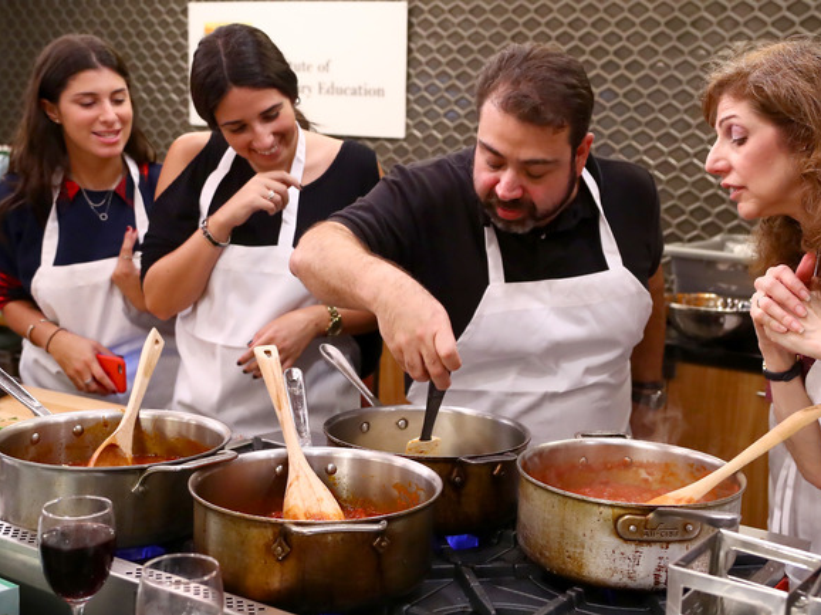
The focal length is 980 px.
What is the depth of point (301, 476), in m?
1.457
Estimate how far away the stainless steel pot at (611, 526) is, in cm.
134.6
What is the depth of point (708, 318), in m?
3.229
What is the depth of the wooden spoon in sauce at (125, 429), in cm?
168.6
